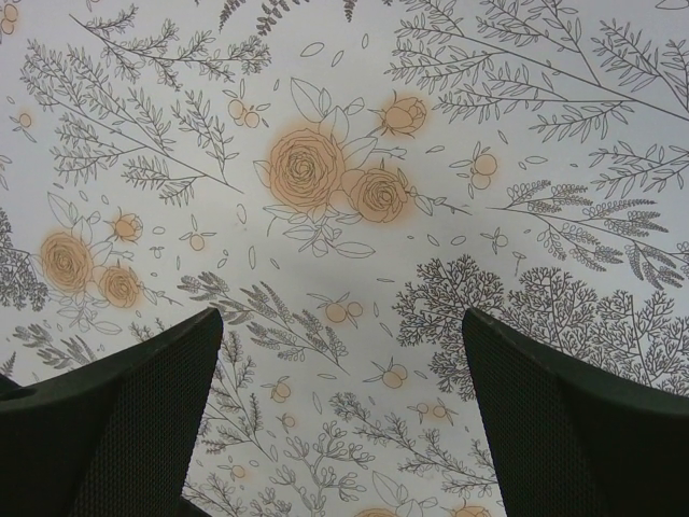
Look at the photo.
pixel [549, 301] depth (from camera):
20.2cm.
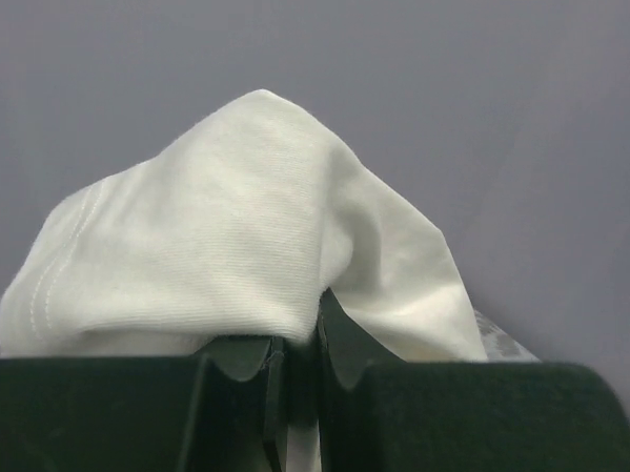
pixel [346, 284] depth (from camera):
14.5cm.
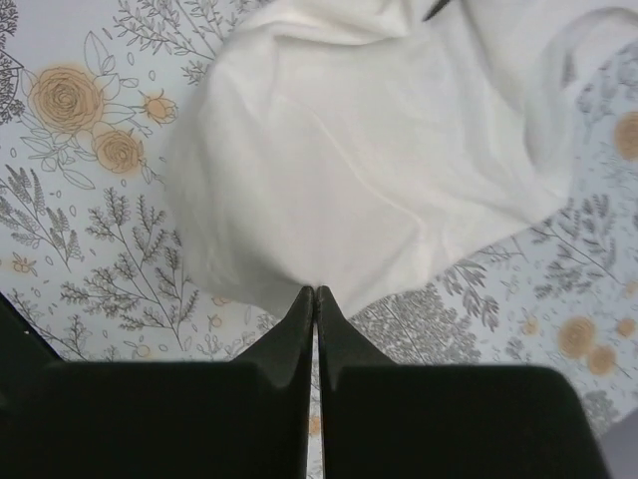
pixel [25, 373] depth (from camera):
26.3cm.
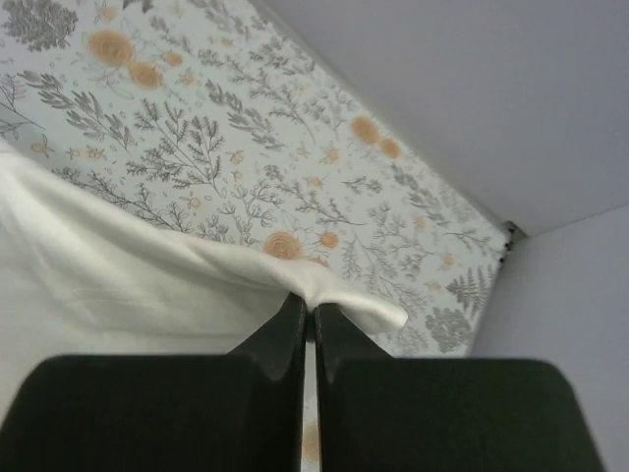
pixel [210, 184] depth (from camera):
38.0cm.
